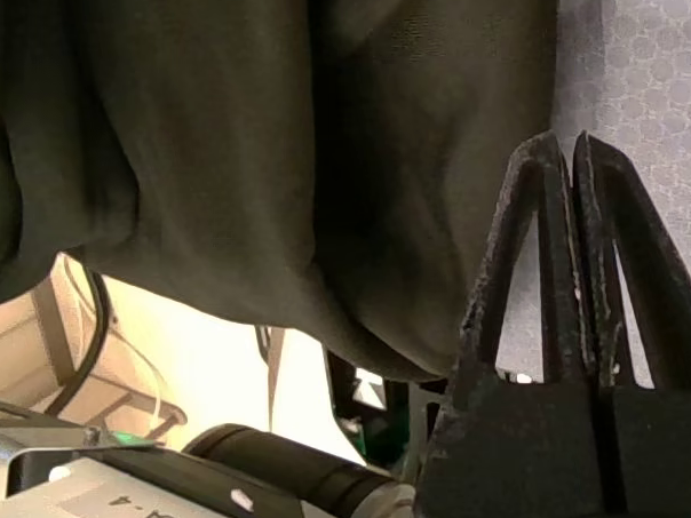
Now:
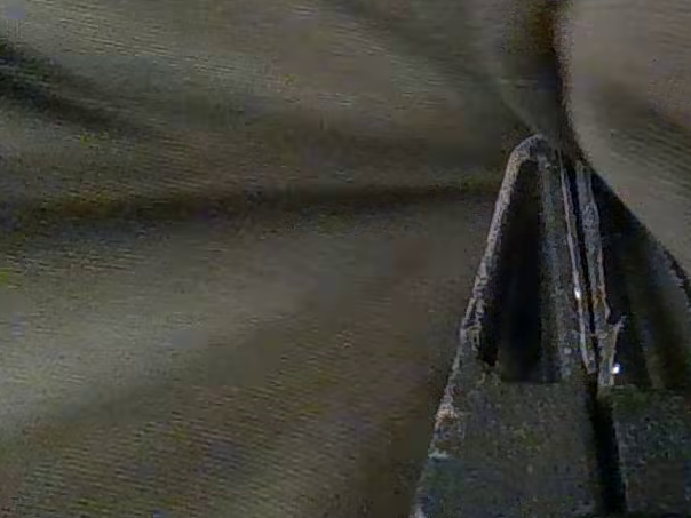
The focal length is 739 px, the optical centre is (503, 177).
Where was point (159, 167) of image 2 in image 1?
[182, 103]
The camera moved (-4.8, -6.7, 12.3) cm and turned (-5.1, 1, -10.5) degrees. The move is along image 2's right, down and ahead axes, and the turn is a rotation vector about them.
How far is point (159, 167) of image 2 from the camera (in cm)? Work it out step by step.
In image 1: (182, 103)
Lens distortion: small
Without the rotation = (182, 103) rotated by (5.1, -1, 10.5) degrees = (187, -25)
Parallax in y = -25 - 167 = -192 px
Pixels from centre = -25 - 177 = -202 px
Depth = (focal length · move down - pixels from centre · move ahead) / parallax = (739 · (-6.7) - (-202) · 12.3) / (-192) = (-4951.3 - (-2484.6)) / (-192) = -2466.7 / (-192) = 12.8 cm
